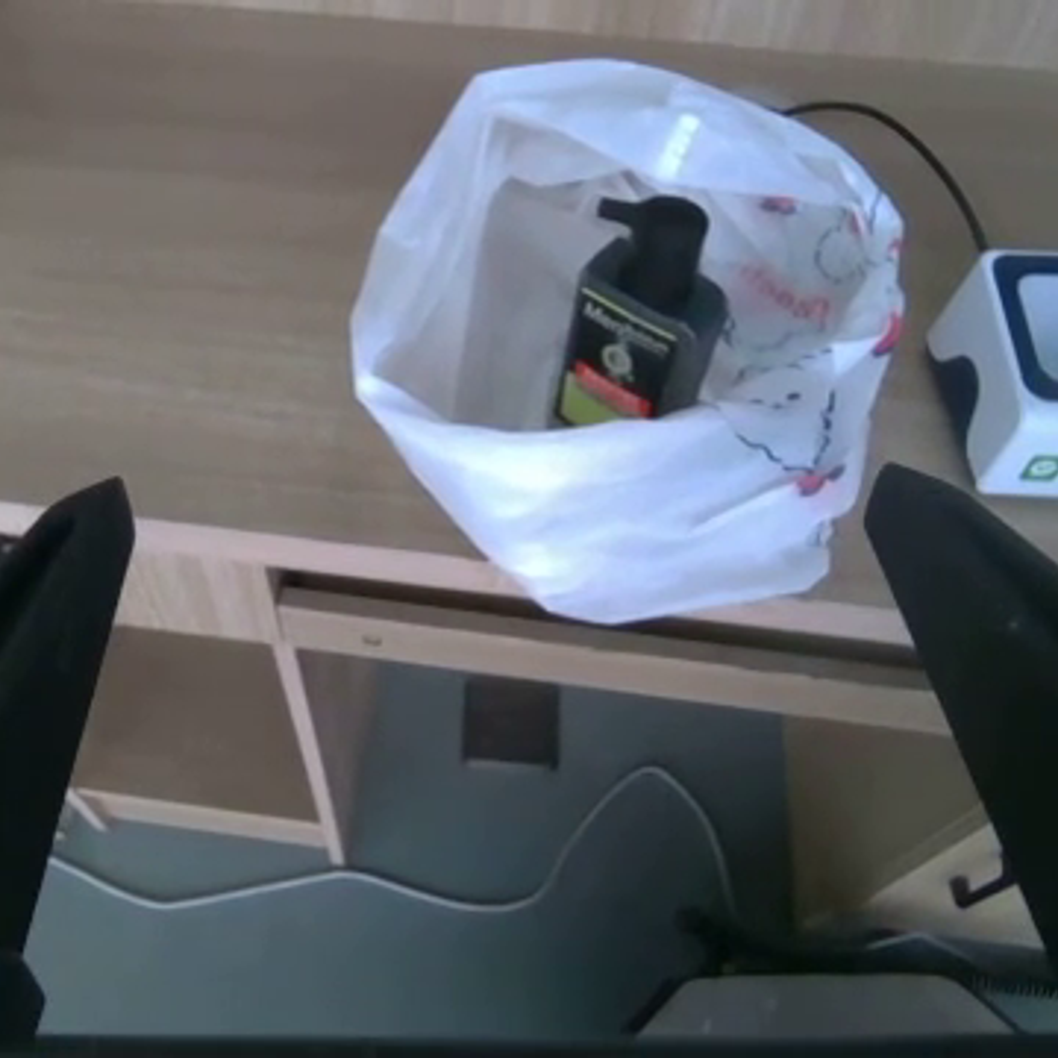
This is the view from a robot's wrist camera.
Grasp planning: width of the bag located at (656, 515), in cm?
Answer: 25.0 centimetres
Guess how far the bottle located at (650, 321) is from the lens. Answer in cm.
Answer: 42.3 centimetres
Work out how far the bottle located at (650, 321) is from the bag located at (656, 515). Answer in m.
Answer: 0.089 metres
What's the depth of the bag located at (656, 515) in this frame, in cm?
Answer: 39.9 centimetres
